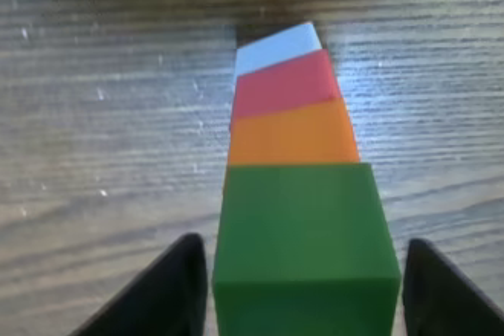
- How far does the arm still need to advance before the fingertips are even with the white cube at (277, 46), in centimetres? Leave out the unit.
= 6.6
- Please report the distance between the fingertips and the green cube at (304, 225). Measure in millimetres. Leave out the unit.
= 24
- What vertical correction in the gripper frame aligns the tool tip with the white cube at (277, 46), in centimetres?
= 2.0 up
